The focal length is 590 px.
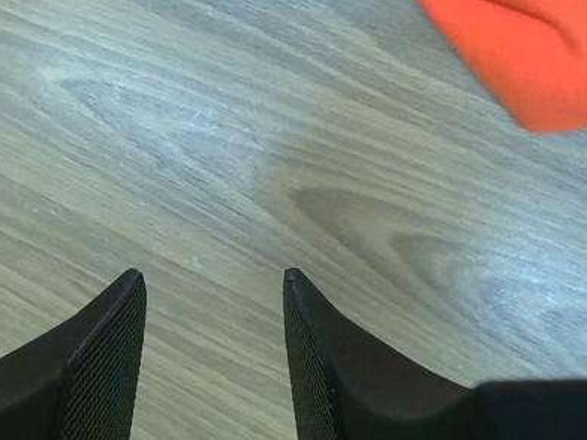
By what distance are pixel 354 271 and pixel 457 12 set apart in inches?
3.37

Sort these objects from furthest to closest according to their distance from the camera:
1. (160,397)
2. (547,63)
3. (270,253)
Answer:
(160,397) > (270,253) > (547,63)

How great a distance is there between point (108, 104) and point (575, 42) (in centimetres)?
14.2

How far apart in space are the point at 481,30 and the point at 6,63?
0.522 ft

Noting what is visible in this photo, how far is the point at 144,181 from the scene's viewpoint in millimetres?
204

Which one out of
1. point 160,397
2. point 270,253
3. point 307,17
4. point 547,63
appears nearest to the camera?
point 547,63

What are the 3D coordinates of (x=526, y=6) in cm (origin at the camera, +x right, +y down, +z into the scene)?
(5.7, -5.3, 14.9)

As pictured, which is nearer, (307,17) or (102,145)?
(307,17)

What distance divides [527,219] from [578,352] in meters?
0.046

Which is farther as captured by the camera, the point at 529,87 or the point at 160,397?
the point at 160,397

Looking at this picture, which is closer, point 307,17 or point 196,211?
point 307,17

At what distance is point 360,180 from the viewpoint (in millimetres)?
189

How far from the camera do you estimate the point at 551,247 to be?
18.4 cm

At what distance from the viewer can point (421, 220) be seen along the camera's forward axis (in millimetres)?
189

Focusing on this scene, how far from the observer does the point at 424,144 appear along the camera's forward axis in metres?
0.182

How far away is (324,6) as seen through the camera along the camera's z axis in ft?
0.575

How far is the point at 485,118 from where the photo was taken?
0.579ft

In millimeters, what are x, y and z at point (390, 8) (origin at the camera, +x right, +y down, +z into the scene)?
(28, -61, 172)

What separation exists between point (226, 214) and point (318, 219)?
0.104 feet

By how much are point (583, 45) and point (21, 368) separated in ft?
0.475

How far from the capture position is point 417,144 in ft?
0.598

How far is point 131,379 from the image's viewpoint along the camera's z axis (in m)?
0.124

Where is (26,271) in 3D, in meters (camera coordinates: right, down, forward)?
(-0.107, 0.021, 0.227)
